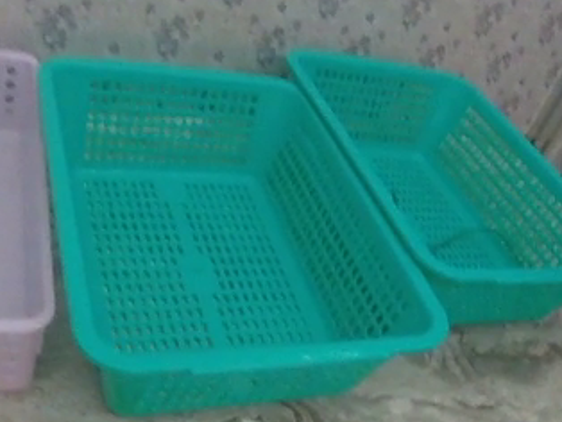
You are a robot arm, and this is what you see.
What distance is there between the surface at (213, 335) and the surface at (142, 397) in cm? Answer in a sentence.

The real-world distance between the surface at (213, 335) and the surface at (142, 397) is approximately 11.5 cm.

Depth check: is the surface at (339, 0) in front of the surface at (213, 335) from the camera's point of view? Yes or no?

no

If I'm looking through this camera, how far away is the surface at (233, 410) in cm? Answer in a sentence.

The surface at (233, 410) lies at roughly 51.9 cm from the camera.

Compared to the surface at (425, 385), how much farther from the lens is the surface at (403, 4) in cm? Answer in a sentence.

The depth offset of the surface at (403, 4) relative to the surface at (425, 385) is 23.4 cm.

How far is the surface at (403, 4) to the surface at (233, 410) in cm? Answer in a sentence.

The segment joining the surface at (403, 4) and the surface at (233, 410) has a length of 52.9 cm.

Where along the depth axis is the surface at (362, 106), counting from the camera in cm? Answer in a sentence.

The surface at (362, 106) lies at roughly 83.0 cm from the camera.

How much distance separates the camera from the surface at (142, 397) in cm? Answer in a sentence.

The range from the camera to the surface at (142, 397) is 45.8 cm.

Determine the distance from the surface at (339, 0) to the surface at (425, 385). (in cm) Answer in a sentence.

The 3D distance between the surface at (339, 0) and the surface at (425, 385) comes to 43.6 cm.

